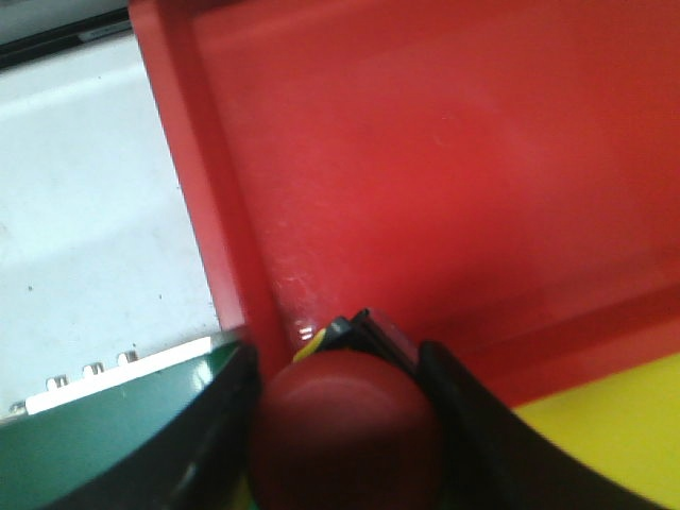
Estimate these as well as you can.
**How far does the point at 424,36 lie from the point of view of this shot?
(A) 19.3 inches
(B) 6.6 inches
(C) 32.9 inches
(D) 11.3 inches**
(D) 11.3 inches

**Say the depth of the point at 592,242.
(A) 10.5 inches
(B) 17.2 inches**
(A) 10.5 inches

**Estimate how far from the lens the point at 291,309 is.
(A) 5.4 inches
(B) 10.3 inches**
(B) 10.3 inches

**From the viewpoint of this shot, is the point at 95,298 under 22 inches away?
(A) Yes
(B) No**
(A) Yes

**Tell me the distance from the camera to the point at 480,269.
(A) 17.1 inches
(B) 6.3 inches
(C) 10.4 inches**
(C) 10.4 inches

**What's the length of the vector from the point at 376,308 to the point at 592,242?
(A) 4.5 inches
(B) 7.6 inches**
(A) 4.5 inches

